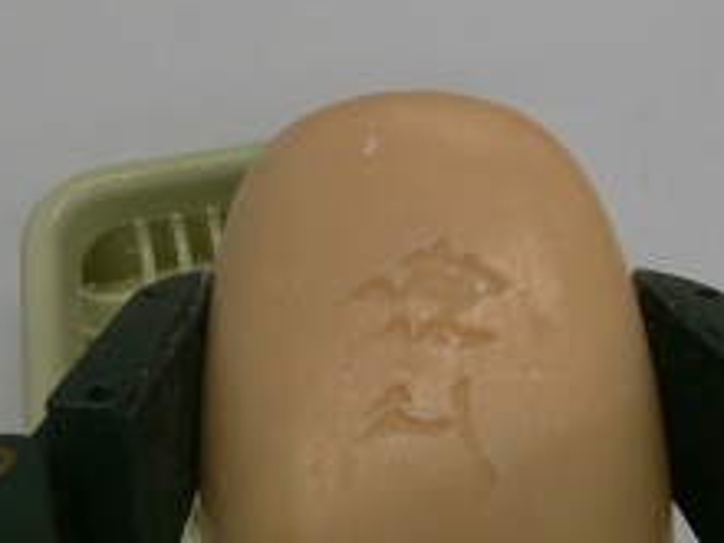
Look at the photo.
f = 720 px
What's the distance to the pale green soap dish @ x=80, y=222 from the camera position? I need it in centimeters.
The depth is 16.0 cm.
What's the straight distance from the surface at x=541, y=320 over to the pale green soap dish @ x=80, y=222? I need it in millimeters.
Roughly 121 mm.
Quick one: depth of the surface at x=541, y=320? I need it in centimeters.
Maybe 7.3 cm.
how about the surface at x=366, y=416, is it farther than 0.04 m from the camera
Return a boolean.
True
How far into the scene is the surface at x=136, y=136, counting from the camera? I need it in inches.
It's 8.3 in away.
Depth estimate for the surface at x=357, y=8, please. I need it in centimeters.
Approximately 24.5 cm.
